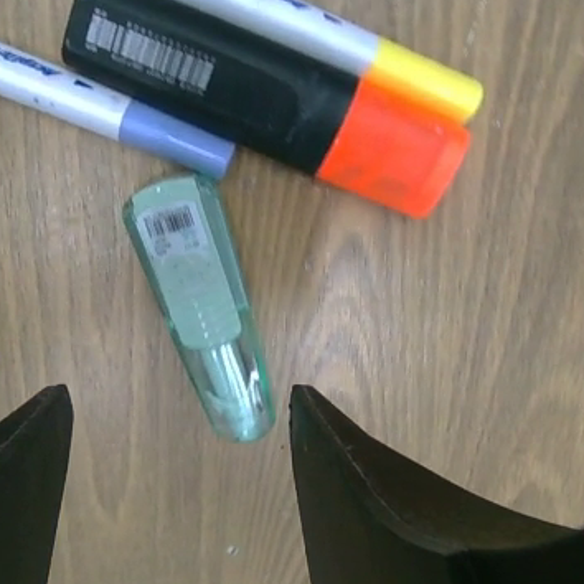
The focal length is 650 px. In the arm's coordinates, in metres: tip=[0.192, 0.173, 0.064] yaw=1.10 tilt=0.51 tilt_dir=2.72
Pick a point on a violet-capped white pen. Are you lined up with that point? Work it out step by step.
Violet-capped white pen: pixel (4, 55)
Going straight down, the gripper lands at: (187, 331)
Error right in the picture ≈ -0.047 m
Error up in the picture ≈ 0.076 m
Picture right, in the arm's axes = (cos(yaw), sin(yaw)) = (cos(1.10), sin(1.10)) = (0.454, 0.891)
Picture up, in the arm's axes = (-sin(yaw), cos(yaw)) = (-0.891, 0.454)
Move = error right · picture right + error up · picture up = -0.047 · (0.454, 0.891) + 0.076 · (-0.891, 0.454) = (-0.089, -0.007) m
Goal = tip + move = (0.192, 0.173) + (-0.089, -0.007) = (0.103, 0.166) m
Distance to move = √((-0.089)² + (-0.007)²) = 0.089 m
Lined up (within 0.02 m)? 0.089 ≥ 0.02, so no
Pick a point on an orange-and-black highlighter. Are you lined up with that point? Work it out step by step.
Orange-and-black highlighter: pixel (266, 99)
Going straight down, the gripper lands at: (187, 331)
Error right in the picture ≈ 0.021 m
Error up in the picture ≈ 0.064 m
Picture right, in the arm's axes = (cos(yaw), sin(yaw)) = (cos(1.10), sin(1.10)) = (0.454, 0.891)
Picture up, in the arm's axes = (-sin(yaw), cos(yaw)) = (-0.891, 0.454)
Move = error right · picture right + error up · picture up = 0.021 · (0.454, 0.891) + 0.064 · (-0.891, 0.454) = (-0.047, 0.048) m
Goal = tip + move = (0.192, 0.173) + (-0.047, 0.048) = (0.145, 0.221) m
Distance to move = √((-0.047)² + 0.048²) = 0.067 m
Lined up (within 0.02 m)? 0.067 ≥ 0.02, so no
